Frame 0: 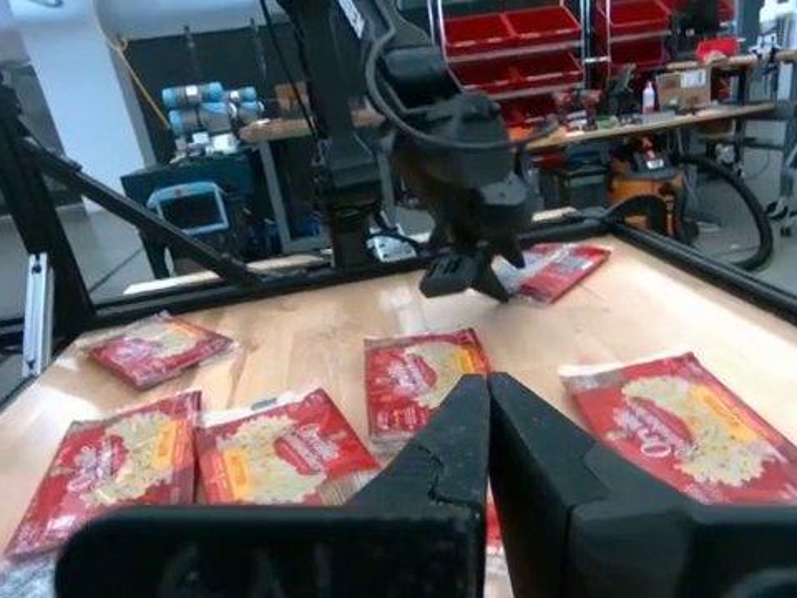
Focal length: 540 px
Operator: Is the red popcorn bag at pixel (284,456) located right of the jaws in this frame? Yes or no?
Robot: No
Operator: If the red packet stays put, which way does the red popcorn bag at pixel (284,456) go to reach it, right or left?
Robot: Right
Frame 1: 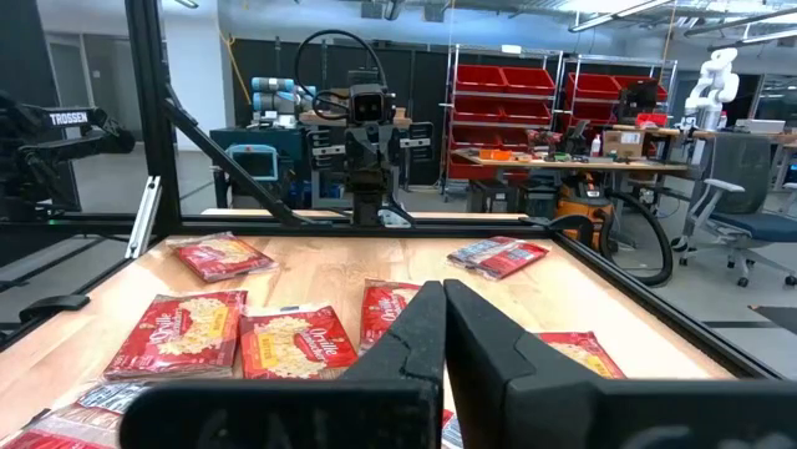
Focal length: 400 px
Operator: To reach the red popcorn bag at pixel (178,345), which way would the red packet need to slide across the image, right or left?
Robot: Left
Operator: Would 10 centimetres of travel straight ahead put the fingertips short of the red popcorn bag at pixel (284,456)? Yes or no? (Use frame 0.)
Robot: Yes
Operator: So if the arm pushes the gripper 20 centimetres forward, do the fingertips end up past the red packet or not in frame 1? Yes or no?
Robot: No
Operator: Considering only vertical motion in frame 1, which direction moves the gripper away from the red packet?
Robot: Up
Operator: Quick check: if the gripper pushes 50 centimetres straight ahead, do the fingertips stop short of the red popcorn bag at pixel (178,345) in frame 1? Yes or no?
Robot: No
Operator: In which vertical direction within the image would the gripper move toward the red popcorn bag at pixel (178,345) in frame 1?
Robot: Down
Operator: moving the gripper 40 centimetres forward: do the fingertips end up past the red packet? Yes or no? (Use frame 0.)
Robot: Yes
